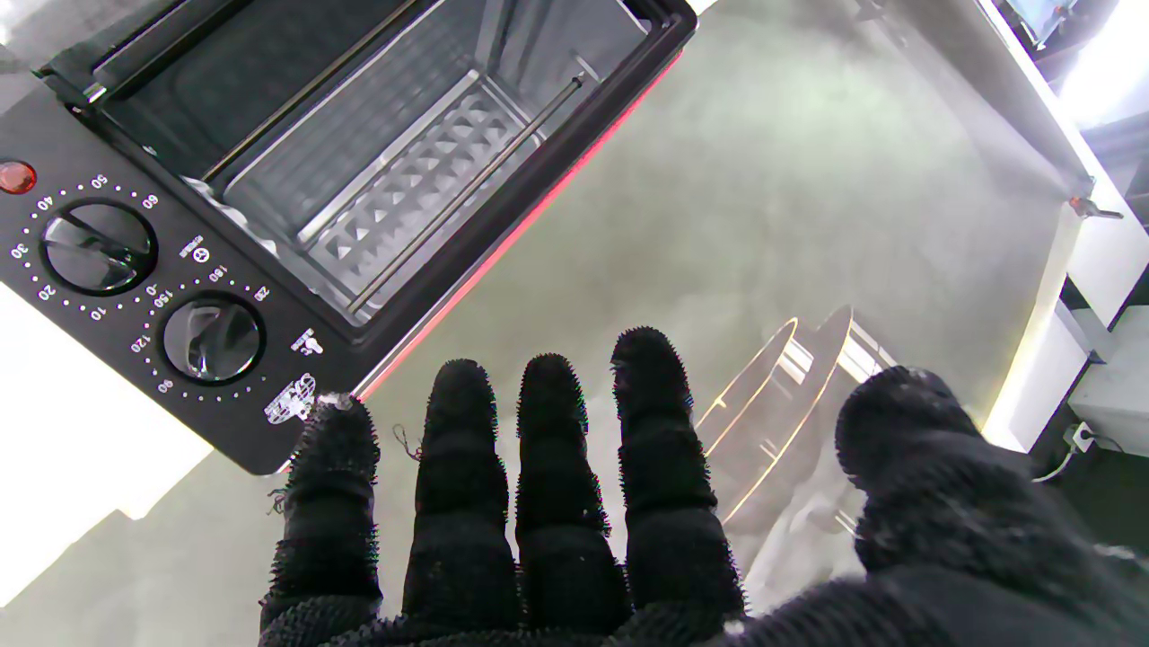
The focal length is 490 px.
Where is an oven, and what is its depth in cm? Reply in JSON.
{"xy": [378, 171], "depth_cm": 40.2}
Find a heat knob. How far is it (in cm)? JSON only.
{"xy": [214, 338], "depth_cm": 20.5}
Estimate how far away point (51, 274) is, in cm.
18.9
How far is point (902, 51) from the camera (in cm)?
100.9
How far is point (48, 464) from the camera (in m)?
0.473
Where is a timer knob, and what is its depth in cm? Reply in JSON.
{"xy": [98, 246], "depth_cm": 19.3}
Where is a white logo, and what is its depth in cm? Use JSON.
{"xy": [289, 397], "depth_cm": 21.2}
